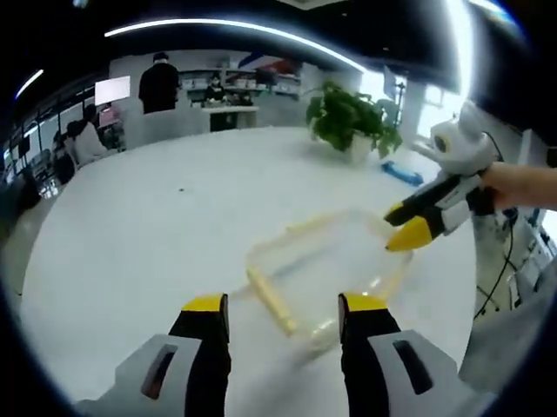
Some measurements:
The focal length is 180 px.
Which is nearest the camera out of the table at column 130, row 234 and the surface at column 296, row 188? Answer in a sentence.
Checking the table at column 130, row 234 against the surface at column 296, row 188, the one with less depth is the table at column 130, row 234.
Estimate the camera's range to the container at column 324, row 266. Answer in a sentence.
From where the picture was taken, the container at column 324, row 266 is about 242mm away.
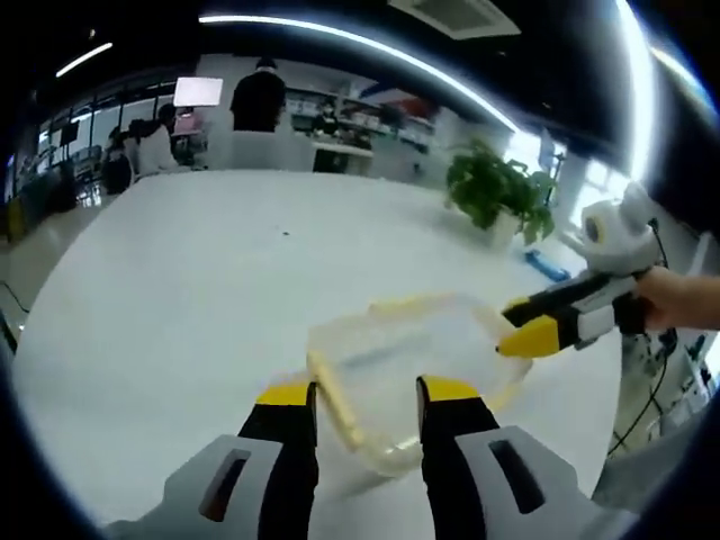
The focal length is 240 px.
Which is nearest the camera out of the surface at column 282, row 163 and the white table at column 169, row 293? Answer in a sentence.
Checking the surface at column 282, row 163 against the white table at column 169, row 293, the one with less depth is the white table at column 169, row 293.
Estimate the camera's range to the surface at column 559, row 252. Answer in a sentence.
From where the picture was taken, the surface at column 559, row 252 is about 977mm away.
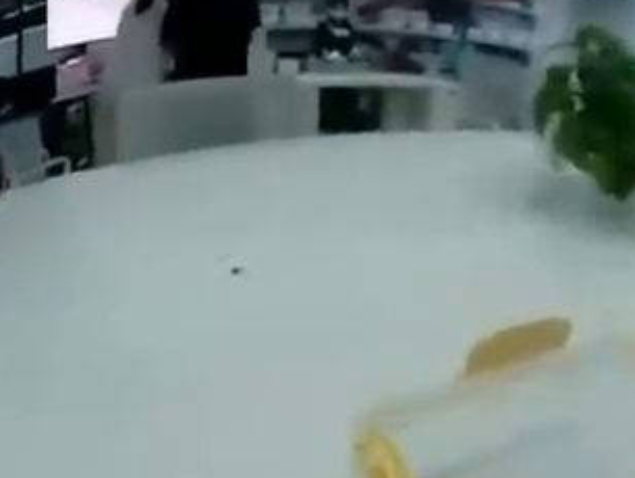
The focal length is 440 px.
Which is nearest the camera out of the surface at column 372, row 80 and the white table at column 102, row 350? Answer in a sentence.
Checking the surface at column 372, row 80 against the white table at column 102, row 350, the one with less depth is the white table at column 102, row 350.
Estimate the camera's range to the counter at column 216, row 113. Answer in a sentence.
From where the picture was taken, the counter at column 216, row 113 is about 942mm away.
